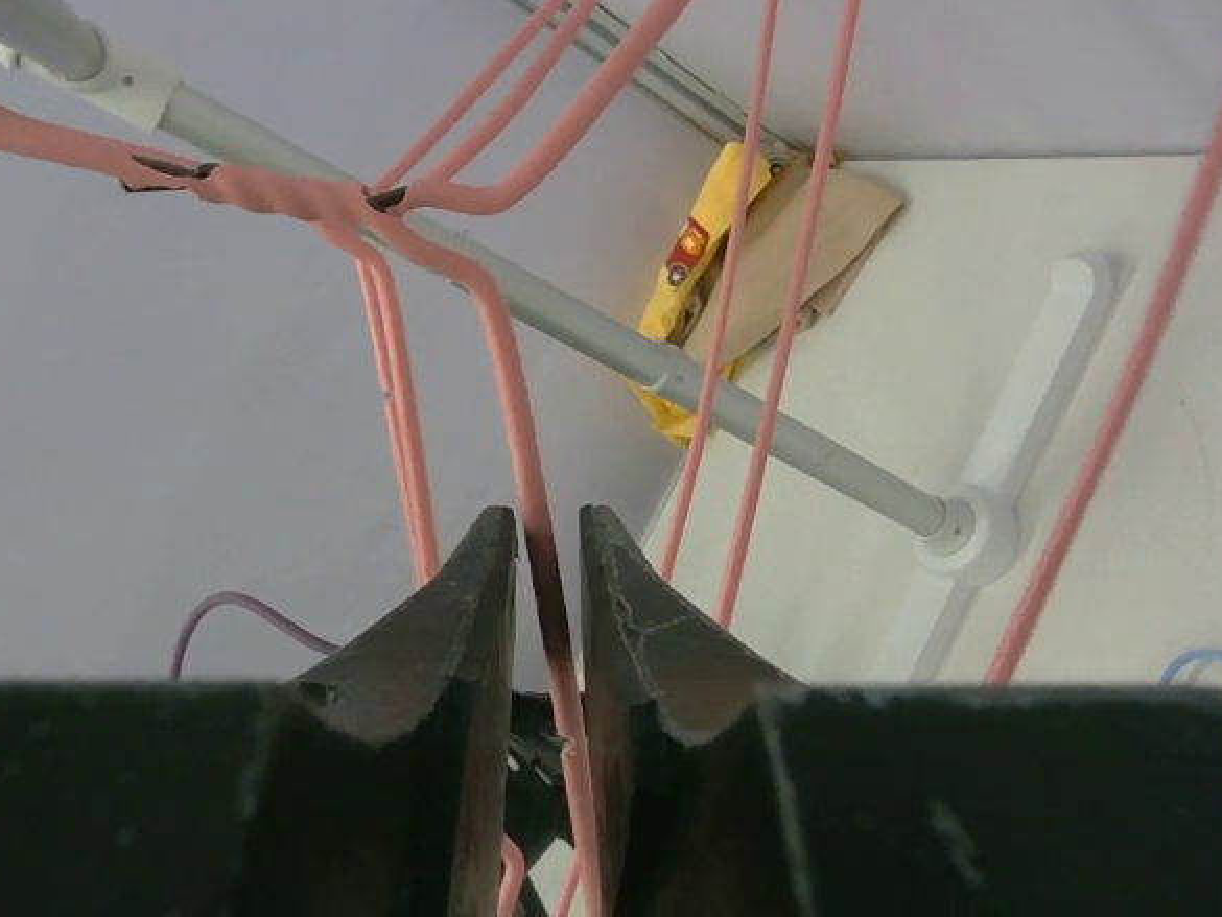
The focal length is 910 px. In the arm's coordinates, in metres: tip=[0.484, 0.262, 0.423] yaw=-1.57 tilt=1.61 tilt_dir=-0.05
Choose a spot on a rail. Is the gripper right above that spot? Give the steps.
Rail: at (617, 349)
Going straight down, the gripper lands: right of the picture
Gap right in the picture ~ -0.117 m
Gap up in the picture ~ 0.225 m
Picture right, in the arm's axes = (cos(yaw), sin(yaw)) = (cos(-1.57), sin(-1.57)) = (0.001, -1.000)
Picture up, in the arm's axes = (-sin(yaw), cos(yaw)) = (1.000, 0.001)
Move = gap right * picture right + gap up * picture up = -0.117 * (0.001, -1.000) + 0.225 * (1.000, 0.001) = (0.225, 0.117) m
Target = tip + move = (0.484, 0.262) + (0.225, 0.117) = (0.709, 0.379) m
Length of the move = sqrt(0.225**2 + 0.117**2) = 0.254 m
Lined up (within 0.02 m)? 0.254 >= 0.02, so no
